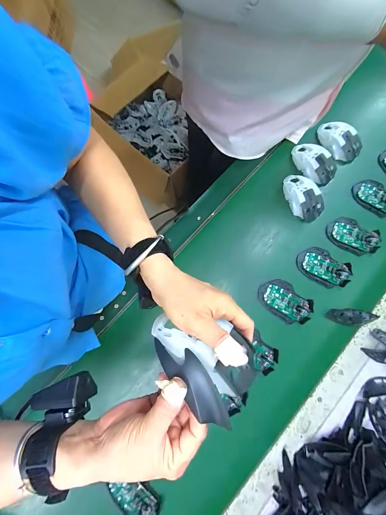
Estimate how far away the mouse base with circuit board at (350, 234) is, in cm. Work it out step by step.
Edges: (327, 225), (379, 247)
Real size: about 12.9 cm
Apparent size = sqrt((379 - 327)^2 + (247 - 225)^2) = 56 px
Focal length: about 240 px
Distance = focal length * real size / apparent size = 240 * 12.9 / 56 = 55.3 cm
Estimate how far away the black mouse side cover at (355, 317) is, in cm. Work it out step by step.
Edges: (324, 314), (378, 317)
Real size: about 11.6 cm
Apparent size = sqrt((378 - 324)^2 + (317 - 314)^2) = 54 px
Distance = focal length * real size / apparent size = 240 * 11.6 / 54 = 51.6 cm
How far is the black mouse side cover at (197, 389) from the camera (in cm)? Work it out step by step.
Edges: (156, 338), (216, 425)
Real size: about 10.0 cm
Apparent size = sqrt((216 - 156)^2 + (425 - 338)^2) = 106 px
Distance = focal length * real size / apparent size = 240 * 10.0 / 106 = 22.6 cm
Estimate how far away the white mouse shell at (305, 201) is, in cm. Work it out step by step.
Edges: (303, 176), (303, 221)
Real size: about 10.5 cm
Apparent size = 221 - 176 = 45 px
Distance = focal length * real size / apparent size = 240 * 10.5 / 45 = 56.0 cm
